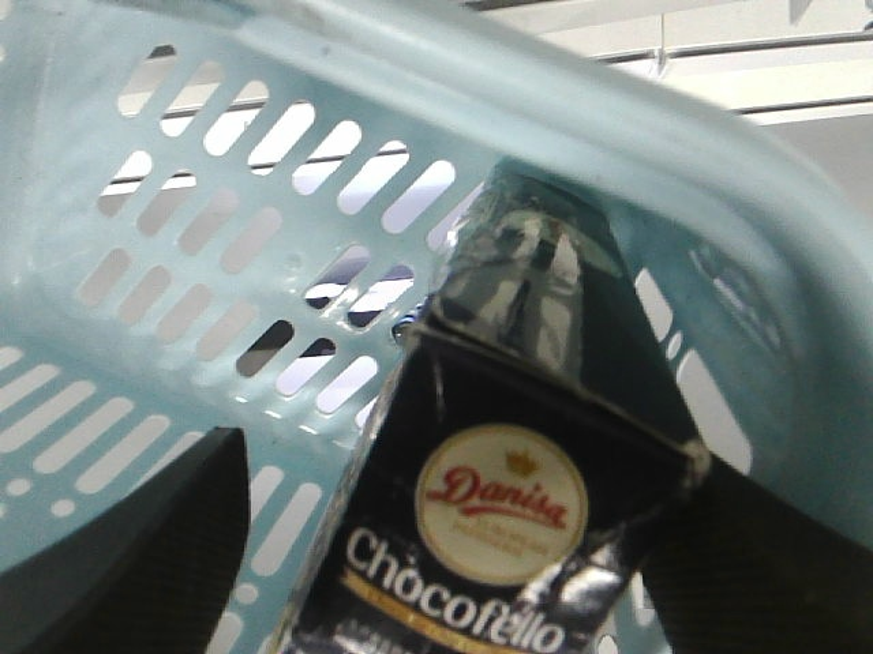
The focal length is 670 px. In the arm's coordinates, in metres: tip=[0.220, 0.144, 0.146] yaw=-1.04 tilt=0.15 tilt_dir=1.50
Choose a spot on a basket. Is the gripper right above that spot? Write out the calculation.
Basket: at (193, 269)
Going straight down, the gripper lands at: (436, 476)
Error right in the picture ≈ -0.114 m
Error up in the picture ≈ -0.001 m
Picture right, in the arm's axes = (cos(yaw), sin(yaw)) = (cos(-1.04), sin(-1.04)) = (0.506, -0.862)
Picture up, in the arm's axes = (-sin(yaw), cos(yaw)) = (0.862, 0.506)
Move = error right × picture right + error up × picture up = -0.114 × (0.506, -0.862) + (-0.001) × (0.862, 0.506) = (-0.059, 0.098) m
Target = tip + move = (0.220, 0.144) + (-0.059, 0.098) = (0.161, 0.242) m
Length of the move = √((-0.059)² + 0.098²) = 0.114 m
Lined up (within 0.02 m)? 0.114 ≥ 0.02, so no
